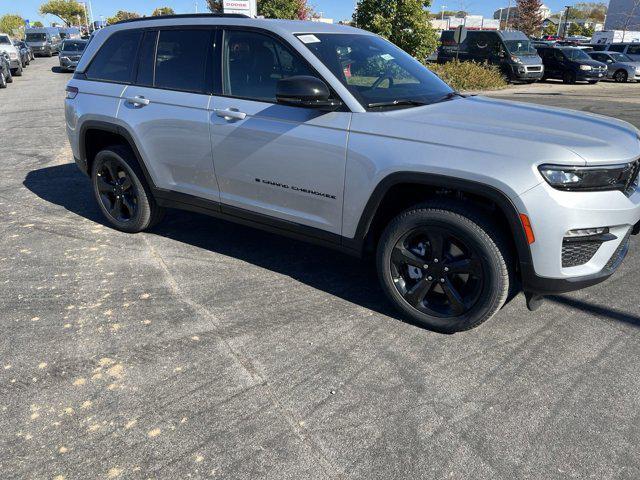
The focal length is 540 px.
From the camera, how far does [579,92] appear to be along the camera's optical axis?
19.4 metres

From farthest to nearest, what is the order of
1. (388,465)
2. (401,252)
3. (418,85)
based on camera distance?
(418,85), (401,252), (388,465)

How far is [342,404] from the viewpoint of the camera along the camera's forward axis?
109 inches

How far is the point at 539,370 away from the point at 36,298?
11.0 ft

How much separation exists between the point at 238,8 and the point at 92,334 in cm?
1317

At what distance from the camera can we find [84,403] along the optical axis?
2.76 metres

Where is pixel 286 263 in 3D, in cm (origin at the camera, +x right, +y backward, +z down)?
(-28, -449, 19)

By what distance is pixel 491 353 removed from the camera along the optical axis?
10.6 ft

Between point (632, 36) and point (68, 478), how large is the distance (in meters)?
56.9

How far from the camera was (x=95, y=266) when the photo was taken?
14.4 feet

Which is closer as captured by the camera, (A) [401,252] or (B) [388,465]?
(B) [388,465]

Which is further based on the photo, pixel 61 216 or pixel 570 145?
pixel 61 216

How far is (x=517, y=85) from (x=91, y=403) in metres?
22.2

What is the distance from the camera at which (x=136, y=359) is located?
124 inches

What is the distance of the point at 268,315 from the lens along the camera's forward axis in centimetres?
364

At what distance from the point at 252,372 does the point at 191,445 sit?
61 centimetres

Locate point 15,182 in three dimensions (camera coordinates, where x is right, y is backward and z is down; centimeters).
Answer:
(-386, -689, -73)

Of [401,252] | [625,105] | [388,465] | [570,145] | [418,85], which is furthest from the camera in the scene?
[625,105]

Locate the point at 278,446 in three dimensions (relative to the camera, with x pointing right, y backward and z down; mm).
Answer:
(-189, -2477, 940)

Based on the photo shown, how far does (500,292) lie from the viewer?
315 centimetres

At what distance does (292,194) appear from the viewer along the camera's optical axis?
3727mm

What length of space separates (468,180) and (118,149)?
3.24 m

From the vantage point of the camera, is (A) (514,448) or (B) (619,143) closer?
(A) (514,448)
